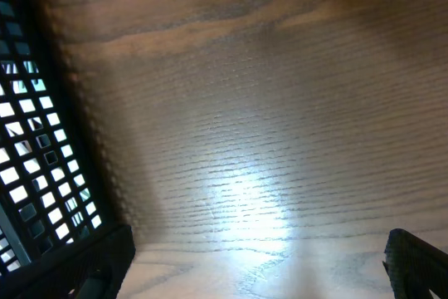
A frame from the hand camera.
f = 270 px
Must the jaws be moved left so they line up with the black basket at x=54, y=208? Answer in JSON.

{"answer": true}

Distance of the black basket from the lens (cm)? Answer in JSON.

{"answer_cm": 18.1}

